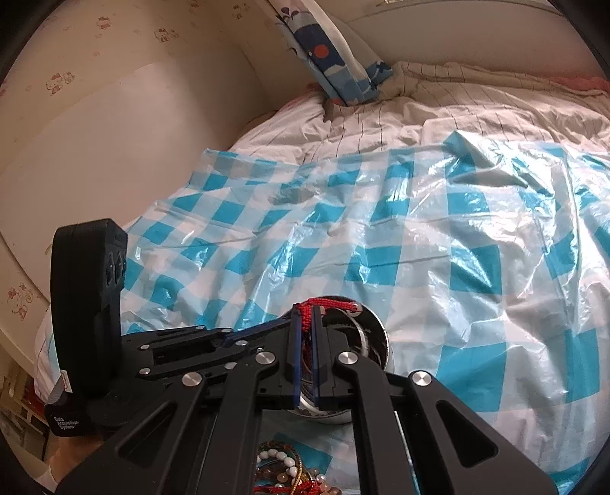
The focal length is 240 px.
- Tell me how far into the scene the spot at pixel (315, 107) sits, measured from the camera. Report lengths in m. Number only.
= 0.69
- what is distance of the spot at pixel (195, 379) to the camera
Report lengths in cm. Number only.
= 6
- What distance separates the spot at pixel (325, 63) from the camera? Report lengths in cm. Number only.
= 62
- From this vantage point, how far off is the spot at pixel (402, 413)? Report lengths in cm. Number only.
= 6
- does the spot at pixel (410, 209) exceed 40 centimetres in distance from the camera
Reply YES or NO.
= NO.
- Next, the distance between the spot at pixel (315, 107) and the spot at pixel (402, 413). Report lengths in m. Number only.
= 0.84
